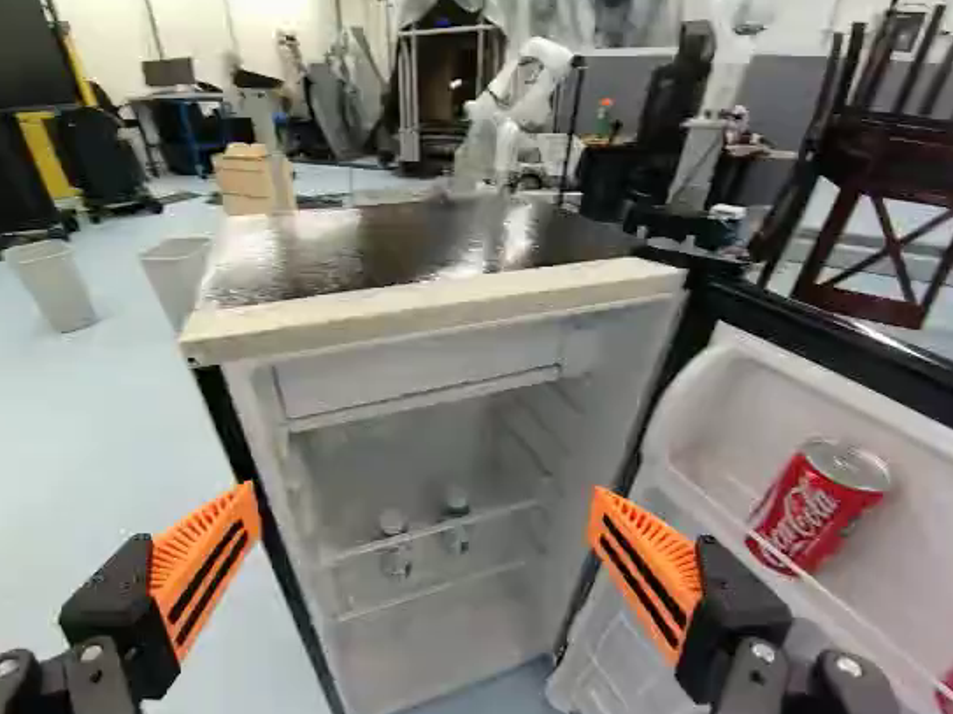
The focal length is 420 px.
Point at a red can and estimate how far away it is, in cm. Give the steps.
Position in the image: (820, 502)
Edges: (762, 560), (861, 451)
Size in pixels = sqrt((861 - 762)^2 + (560 - 451)^2) = 147 px
Real size ≈ 10.7 cm
Distance = focal length * real size / size in pixels = 420 * 10.7 / 147 = 30.6 cm
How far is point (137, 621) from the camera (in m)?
0.108
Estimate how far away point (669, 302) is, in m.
0.410
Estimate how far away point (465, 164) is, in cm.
319.3
